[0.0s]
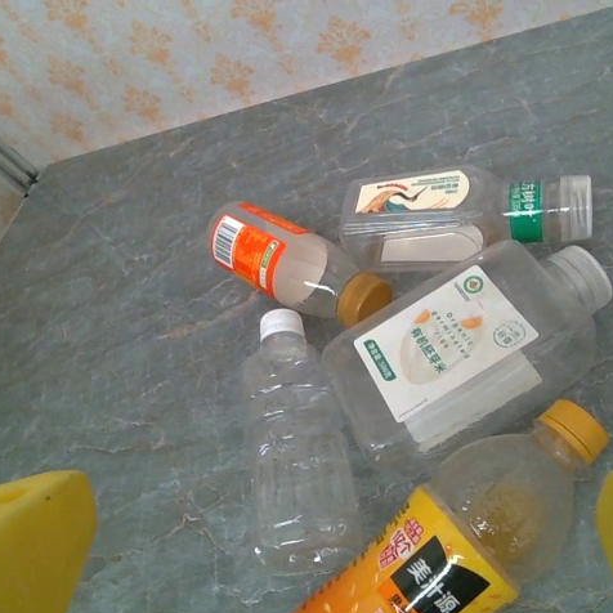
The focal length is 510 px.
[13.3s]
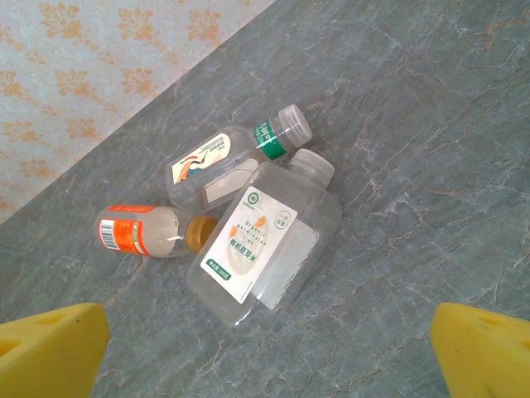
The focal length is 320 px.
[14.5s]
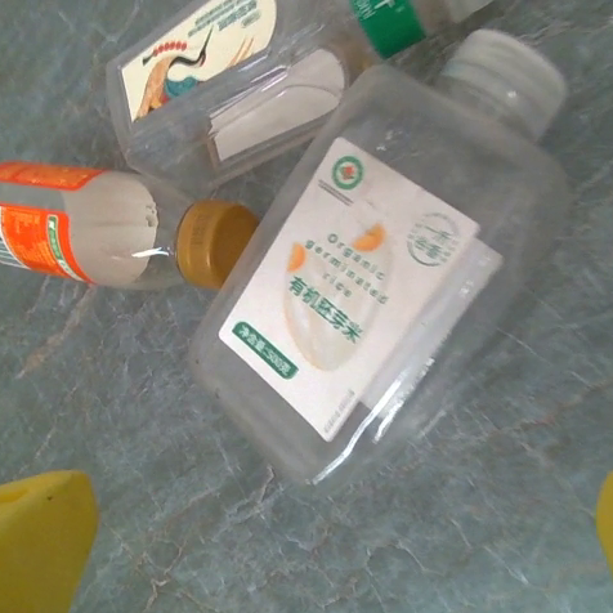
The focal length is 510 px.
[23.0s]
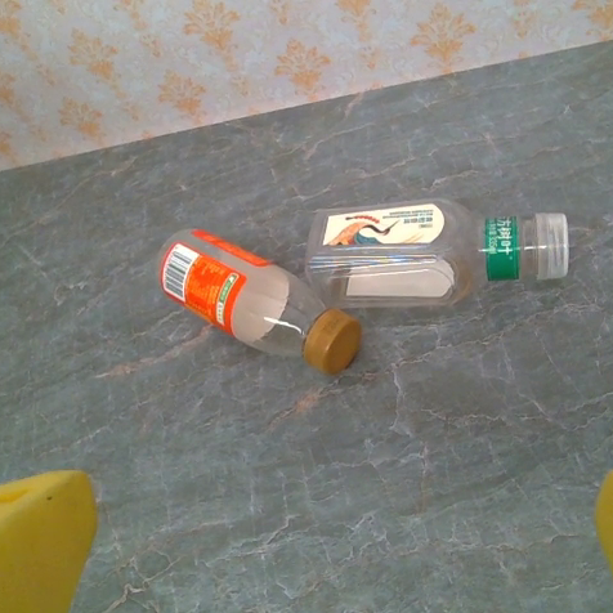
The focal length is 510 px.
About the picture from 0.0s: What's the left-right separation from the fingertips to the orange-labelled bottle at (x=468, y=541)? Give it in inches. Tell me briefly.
Something like 2.1 in to the right.
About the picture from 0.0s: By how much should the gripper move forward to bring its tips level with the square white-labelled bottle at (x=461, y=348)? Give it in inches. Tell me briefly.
6.5 in along the approach axis.
